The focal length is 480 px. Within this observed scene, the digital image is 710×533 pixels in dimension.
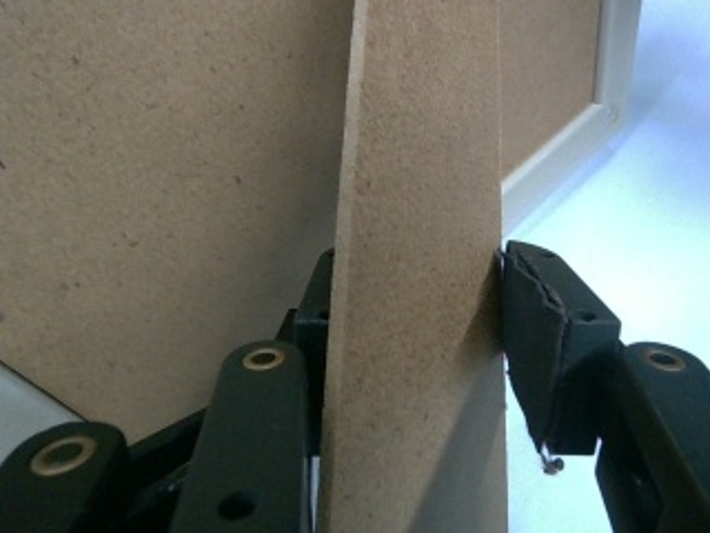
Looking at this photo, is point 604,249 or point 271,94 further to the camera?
point 604,249

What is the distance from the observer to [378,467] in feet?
0.227

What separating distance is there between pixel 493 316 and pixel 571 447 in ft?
0.084

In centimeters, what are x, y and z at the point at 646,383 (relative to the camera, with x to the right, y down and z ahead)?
(3.8, 1.5, 6.0)

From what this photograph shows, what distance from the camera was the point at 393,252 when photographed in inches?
2.98

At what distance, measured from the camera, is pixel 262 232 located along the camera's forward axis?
0.480ft

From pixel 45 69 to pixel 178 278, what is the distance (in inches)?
2.25

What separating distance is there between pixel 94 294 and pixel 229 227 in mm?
39

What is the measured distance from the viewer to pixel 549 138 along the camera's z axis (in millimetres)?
208

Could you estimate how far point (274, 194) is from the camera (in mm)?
141

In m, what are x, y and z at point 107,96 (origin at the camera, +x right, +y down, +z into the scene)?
(-0.058, -0.040, 0.118)

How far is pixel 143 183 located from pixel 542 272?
10.0 centimetres

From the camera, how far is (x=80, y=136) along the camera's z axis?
0.117 m

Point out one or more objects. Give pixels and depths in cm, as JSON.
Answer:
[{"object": "easel leg", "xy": [413, 289], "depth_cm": 7.7}]

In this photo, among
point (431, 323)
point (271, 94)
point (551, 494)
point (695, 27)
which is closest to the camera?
point (431, 323)

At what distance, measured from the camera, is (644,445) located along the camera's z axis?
0.181 feet

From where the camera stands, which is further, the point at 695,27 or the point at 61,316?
the point at 695,27

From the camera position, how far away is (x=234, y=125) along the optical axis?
133 millimetres
